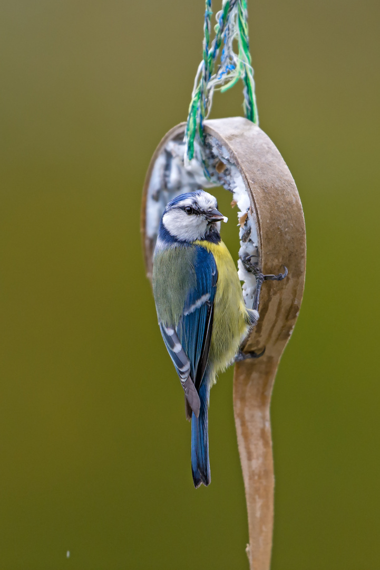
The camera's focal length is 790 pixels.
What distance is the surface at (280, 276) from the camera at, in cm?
The depth of the surface at (280, 276) is 27 centimetres.
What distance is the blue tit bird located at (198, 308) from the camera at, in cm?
The depth of the blue tit bird located at (198, 308) is 29 centimetres.
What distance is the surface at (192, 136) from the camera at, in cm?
The depth of the surface at (192, 136) is 30 centimetres.
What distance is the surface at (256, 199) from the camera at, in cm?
The depth of the surface at (256, 199) is 27 centimetres.
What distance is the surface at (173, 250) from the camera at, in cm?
The depth of the surface at (173, 250) is 30 centimetres.
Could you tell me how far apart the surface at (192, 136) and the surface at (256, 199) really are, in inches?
The distance from the surface at (192, 136) to the surface at (256, 199) is 2 inches.
